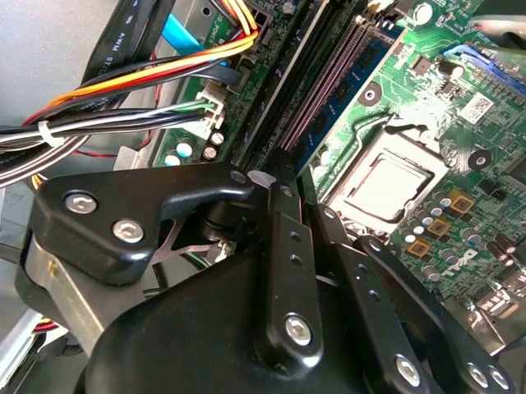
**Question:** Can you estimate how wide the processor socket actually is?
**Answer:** 5.5 centimetres

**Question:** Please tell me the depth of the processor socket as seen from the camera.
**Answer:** 17.4 centimetres

